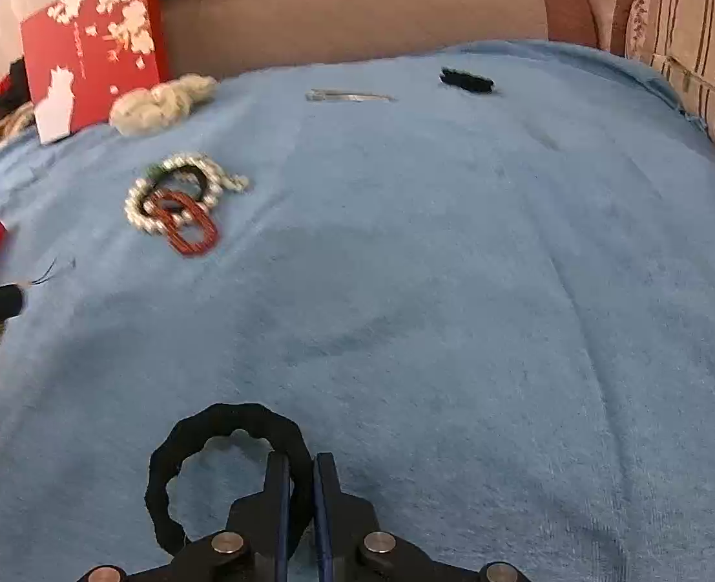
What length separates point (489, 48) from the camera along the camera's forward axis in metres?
0.454

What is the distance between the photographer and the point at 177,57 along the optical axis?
0.481 metres

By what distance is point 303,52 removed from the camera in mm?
492

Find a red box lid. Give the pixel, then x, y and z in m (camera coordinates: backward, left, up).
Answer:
(94, 49), at (-0.386, 0.335, 0.360)

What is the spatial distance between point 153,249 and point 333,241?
0.114 metres

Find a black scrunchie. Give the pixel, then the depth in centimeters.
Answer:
[197, 431], 11.4 centimeters

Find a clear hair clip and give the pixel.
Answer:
[349,97]

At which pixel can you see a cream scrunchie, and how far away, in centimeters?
(163, 102), 36.6 centimeters

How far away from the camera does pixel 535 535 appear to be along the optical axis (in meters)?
0.103

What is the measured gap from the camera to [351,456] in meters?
0.130

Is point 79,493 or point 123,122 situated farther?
point 123,122

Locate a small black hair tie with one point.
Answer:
(465, 81)

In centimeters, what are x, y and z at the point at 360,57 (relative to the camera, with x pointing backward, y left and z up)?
(-49.6, -1.8, 33.3)

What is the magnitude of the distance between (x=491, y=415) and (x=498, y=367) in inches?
0.82

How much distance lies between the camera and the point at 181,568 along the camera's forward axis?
0.055 meters

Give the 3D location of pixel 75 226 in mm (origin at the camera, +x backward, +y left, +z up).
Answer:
(-258, 222, 63)

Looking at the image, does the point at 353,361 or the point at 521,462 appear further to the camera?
the point at 353,361

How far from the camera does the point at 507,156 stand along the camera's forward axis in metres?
0.248

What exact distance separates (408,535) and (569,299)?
12.4 cm

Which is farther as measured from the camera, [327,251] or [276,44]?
[276,44]

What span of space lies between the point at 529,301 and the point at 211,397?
14.4 cm

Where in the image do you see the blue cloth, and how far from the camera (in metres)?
(495, 301), 0.169 metres

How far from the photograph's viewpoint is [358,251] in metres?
0.200
